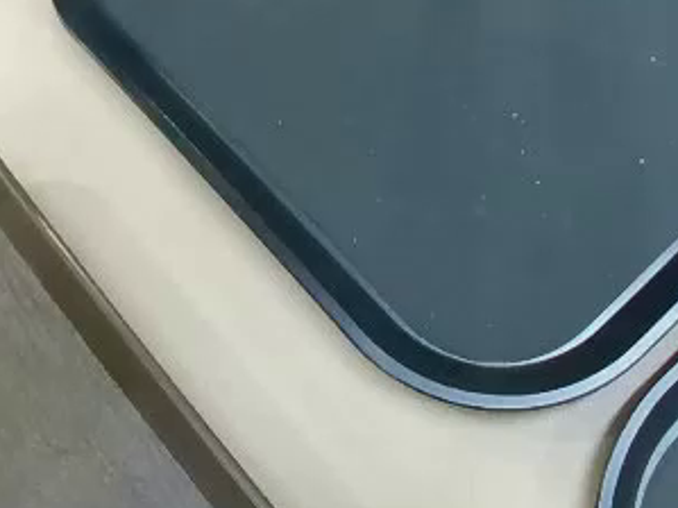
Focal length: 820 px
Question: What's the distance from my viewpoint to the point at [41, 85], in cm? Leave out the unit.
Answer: 28.5

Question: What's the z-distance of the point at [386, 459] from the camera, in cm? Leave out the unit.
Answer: 23.9

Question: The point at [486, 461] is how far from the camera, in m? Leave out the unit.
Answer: 0.236

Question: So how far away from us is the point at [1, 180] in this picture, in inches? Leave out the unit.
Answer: 10.4

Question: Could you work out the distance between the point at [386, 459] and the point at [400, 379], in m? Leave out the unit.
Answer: 0.024

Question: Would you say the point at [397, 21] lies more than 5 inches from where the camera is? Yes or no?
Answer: yes

